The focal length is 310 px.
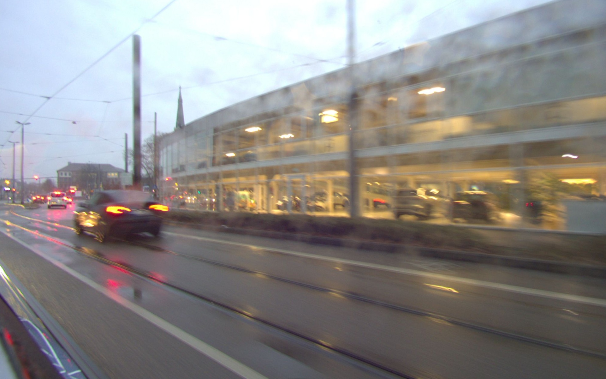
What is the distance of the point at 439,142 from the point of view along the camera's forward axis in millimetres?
11906

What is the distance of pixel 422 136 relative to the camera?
12368 mm

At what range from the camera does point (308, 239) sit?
961 centimetres

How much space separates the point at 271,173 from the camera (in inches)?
772

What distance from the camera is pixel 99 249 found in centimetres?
889

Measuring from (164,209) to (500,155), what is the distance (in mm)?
11746

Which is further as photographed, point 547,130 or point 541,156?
point 541,156

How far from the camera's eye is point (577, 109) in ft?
30.6

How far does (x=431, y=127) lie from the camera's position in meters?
12.1

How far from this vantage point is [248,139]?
26454 millimetres

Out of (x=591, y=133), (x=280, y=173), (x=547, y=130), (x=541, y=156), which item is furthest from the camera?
(x=280, y=173)

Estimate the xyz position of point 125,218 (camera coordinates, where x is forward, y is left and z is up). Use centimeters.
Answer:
(876, 480, -81)

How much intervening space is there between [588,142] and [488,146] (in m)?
2.64

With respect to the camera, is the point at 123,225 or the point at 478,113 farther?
the point at 478,113

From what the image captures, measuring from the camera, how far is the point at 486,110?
11.1m

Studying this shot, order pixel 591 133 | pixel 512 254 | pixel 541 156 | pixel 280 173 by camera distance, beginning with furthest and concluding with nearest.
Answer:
1. pixel 280 173
2. pixel 541 156
3. pixel 591 133
4. pixel 512 254

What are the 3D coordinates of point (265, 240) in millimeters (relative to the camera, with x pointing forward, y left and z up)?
(10870, 1122, -1746)

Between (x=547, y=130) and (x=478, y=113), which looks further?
(x=478, y=113)

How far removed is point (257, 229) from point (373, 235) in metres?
4.79

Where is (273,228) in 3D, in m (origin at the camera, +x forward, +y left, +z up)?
(11.14, 0.87, -1.36)

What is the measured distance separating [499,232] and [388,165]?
533 centimetres

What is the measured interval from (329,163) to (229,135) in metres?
10.1

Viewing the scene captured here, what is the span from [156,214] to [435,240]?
771 centimetres
